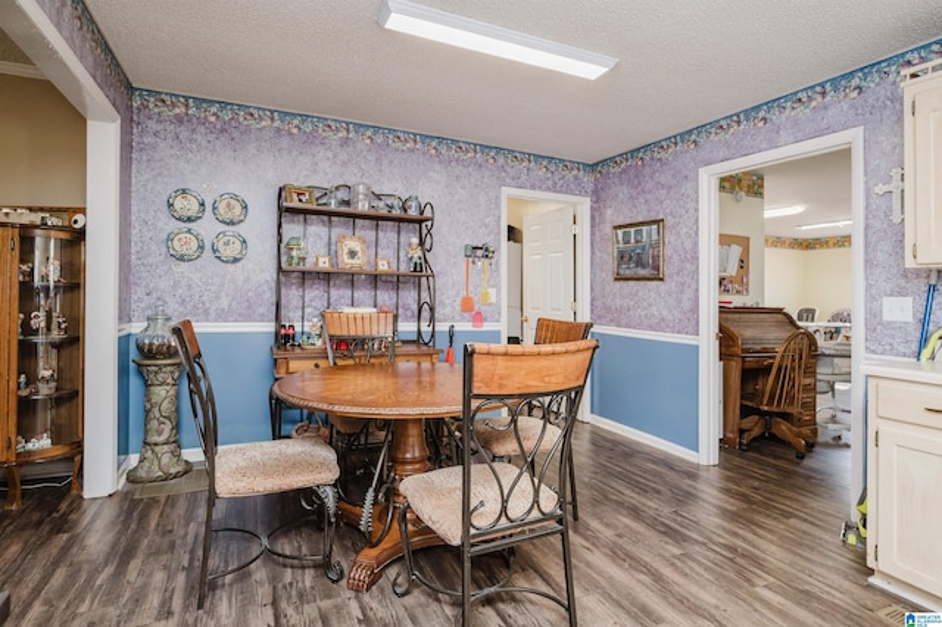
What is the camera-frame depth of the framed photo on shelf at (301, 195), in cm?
355.9
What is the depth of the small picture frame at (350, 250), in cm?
379.7
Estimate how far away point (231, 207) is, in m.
3.566
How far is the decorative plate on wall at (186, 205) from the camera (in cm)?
344.7
